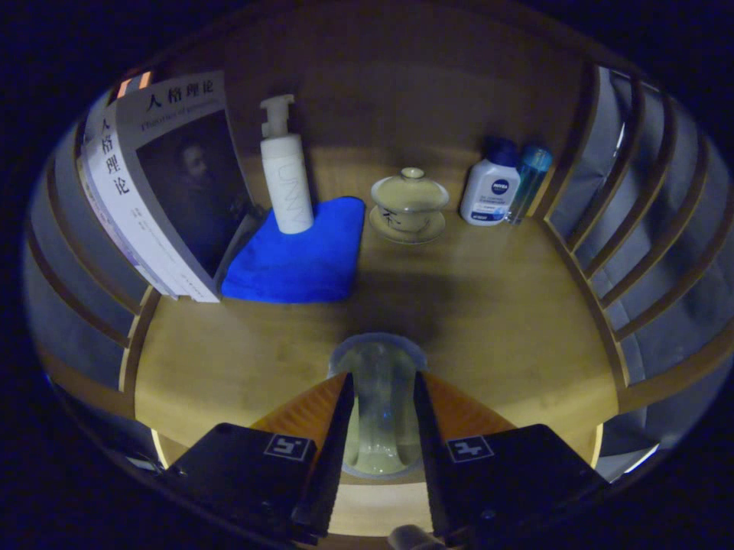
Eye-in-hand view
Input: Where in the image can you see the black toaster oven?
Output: No black toaster oven in view
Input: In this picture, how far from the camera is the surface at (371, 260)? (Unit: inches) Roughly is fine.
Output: 10 in
